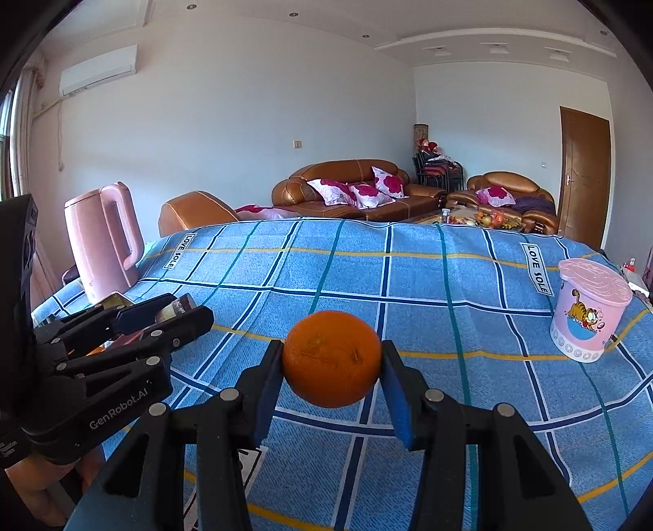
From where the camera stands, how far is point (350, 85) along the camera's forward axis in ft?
8.53

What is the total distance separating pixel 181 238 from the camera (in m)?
0.45

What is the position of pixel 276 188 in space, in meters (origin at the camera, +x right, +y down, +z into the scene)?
(-0.562, -0.978, 2.466)

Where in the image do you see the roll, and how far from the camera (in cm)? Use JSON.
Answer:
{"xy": [182, 305], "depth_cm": 14.8}

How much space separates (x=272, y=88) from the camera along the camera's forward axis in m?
2.05

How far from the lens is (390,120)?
127.00 inches

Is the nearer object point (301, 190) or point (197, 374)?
point (197, 374)

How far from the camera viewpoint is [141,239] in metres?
0.36

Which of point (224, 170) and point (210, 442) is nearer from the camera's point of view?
point (210, 442)

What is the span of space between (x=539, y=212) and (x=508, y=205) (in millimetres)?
436

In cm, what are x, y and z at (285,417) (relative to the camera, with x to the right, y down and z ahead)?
(-3.3, 10.2, 16.5)

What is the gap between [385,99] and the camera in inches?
119.67

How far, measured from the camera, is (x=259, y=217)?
141.2 centimetres

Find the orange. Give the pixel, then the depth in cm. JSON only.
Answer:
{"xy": [332, 359], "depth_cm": 9.6}

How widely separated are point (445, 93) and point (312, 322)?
15.309 feet

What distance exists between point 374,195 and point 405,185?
3.310 ft

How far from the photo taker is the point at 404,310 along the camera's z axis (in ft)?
0.87

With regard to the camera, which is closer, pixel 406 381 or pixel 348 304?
pixel 406 381

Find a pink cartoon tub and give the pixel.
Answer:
(587, 310)

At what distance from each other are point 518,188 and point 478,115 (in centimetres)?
137.9
